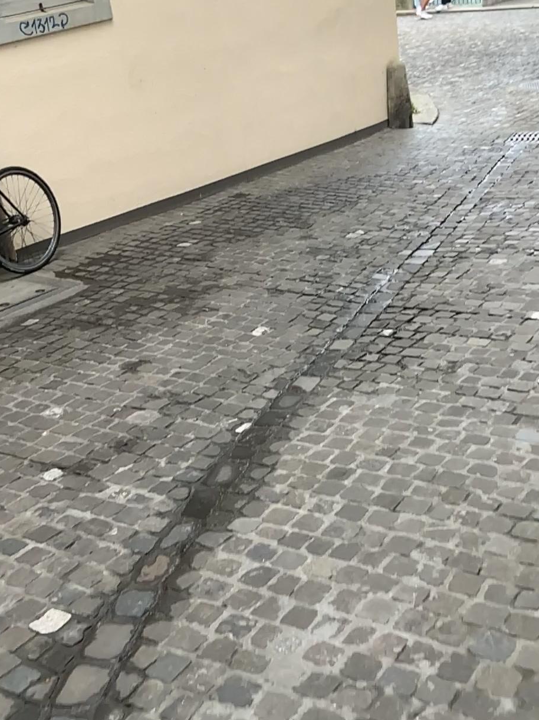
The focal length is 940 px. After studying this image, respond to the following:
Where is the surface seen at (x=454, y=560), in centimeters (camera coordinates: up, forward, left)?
(-57, 269, -53)

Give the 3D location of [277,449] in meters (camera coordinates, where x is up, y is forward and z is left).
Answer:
(-0.33, 3.48, -0.03)

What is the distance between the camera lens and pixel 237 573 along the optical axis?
2767 millimetres

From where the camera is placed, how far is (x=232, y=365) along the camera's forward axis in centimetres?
431

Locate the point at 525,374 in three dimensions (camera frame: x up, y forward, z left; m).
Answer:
(-0.06, 3.83, -1.05)

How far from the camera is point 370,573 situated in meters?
2.68

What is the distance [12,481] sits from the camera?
11.4 ft

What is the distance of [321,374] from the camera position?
409cm

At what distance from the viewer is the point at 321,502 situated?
3085mm

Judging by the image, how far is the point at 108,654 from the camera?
251 centimetres

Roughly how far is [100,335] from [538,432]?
7.96 ft

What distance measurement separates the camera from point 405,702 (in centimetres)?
219

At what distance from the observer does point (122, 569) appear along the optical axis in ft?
9.40
